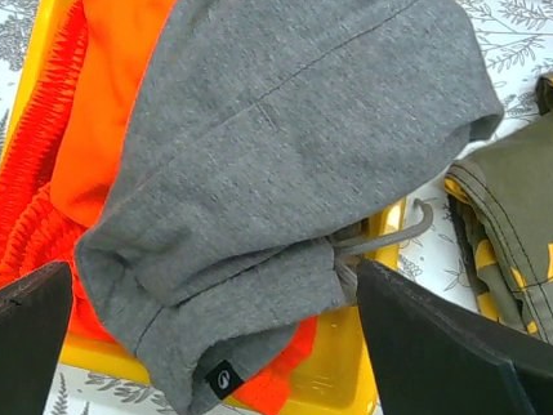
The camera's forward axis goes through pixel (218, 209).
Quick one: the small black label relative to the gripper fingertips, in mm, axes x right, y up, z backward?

3, -68, -113

